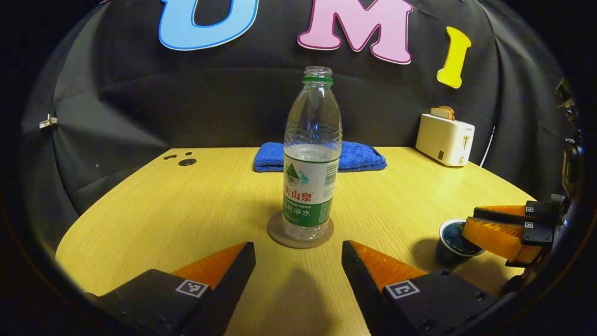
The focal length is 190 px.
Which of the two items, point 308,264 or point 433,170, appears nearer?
point 308,264

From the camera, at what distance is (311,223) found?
22.0 centimetres

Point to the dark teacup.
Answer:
[449,245]

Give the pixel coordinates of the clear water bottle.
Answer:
[309,161]

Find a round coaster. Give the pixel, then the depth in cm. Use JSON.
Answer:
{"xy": [302, 244], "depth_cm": 23.0}

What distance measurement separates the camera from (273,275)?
0.18 metres

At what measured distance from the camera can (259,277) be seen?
0.588 ft

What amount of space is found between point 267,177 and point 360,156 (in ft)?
0.78

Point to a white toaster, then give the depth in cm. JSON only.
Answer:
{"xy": [444, 140], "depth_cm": 45.9}

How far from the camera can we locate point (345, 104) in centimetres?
50.2

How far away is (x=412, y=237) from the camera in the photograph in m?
0.23

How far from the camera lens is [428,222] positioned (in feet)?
0.84

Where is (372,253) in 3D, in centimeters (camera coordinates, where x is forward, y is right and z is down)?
(12.5, 5.6, 7.5)

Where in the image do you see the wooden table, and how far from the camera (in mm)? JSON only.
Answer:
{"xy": [171, 208], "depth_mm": 279}

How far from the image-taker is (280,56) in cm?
39.1

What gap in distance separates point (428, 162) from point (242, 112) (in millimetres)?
592

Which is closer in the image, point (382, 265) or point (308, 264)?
point (382, 265)

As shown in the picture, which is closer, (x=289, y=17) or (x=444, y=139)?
(x=289, y=17)

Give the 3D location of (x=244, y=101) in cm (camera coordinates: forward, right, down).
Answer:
(46.0, -14.6, -19.8)

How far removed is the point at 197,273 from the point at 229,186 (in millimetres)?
288

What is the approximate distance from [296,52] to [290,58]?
2.5cm

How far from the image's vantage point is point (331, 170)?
0.628 feet
